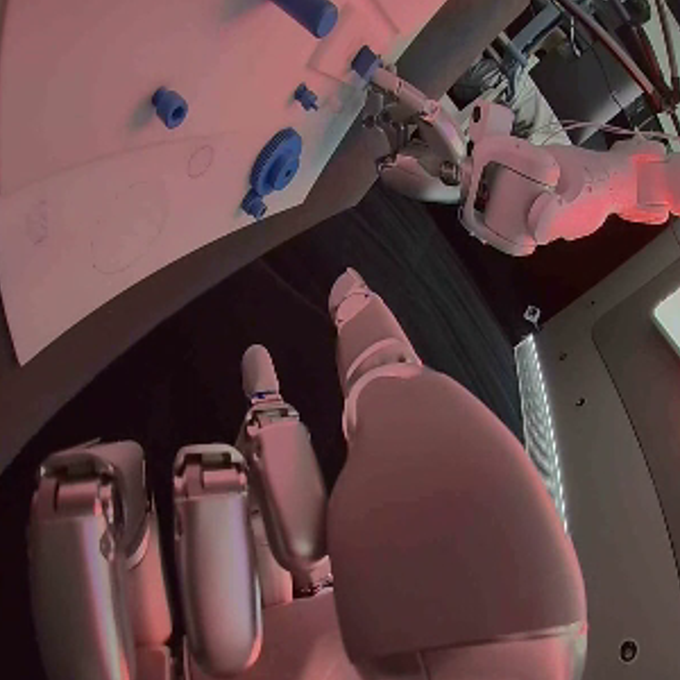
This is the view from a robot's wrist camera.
how far away is point (173,141) from the camera in this shot
[m] Digits only.
=> 0.16
I want the one farther from the camera, point (391,234) or point (522,379).
=> point (522,379)
I want to know how far point (232,119) is from the camera. [m] Digits only.
=> 0.19
From where the camera stands, is point (504,357) or point (266,162) closer?
=> point (266,162)
What is the distance between the camera and point (588,447) in m? Digits only.
=> 1.28
